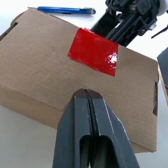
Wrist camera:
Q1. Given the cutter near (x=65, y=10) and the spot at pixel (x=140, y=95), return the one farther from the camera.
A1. The cutter near (x=65, y=10)

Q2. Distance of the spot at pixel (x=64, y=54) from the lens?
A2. 11.6 cm

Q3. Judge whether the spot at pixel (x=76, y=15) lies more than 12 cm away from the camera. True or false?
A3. True

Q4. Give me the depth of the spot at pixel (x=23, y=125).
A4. 13.2 cm

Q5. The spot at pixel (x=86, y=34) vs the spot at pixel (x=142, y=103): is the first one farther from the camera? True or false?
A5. True

